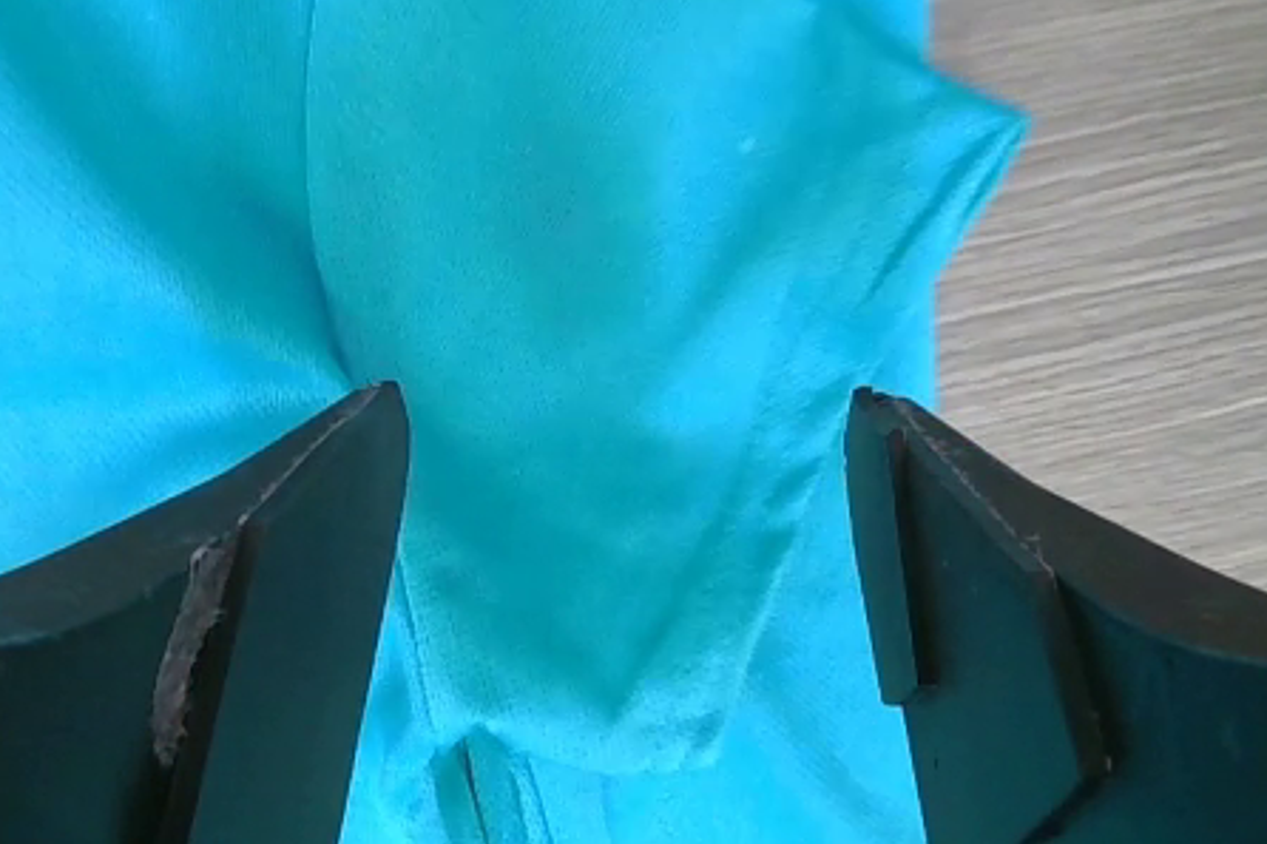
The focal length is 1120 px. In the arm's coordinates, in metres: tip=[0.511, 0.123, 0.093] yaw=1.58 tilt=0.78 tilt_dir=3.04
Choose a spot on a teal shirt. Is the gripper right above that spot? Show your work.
Teal shirt: at (592, 180)
Going straight down, the gripper lands at: (597, 353)
Offset right in the picture: about -0.002 m
Offset up in the picture: about 0.033 m
Picture right, in the arm's axes = (cos(yaw), sin(yaw)) = (cos(1.58), sin(1.58)) = (-0.009, 1.000)
Picture up, in the arm's axes = (-sin(yaw), cos(yaw)) = (-1.000, -0.009)
Move = offset right * picture right + offset up * picture up = -0.002 * (-0.009, 1.000) + 0.033 * (-1.000, -0.009) = (-0.033, -0.002) m
Target = tip + move = (0.511, 0.123) + (-0.033, -0.002) = (0.478, 0.121) m
Distance to move = sqrt((-0.033)^2 + (-0.002)^2) = 0.033 m
Lined up (within 0.02 m)? 0.033 >= 0.02, so no
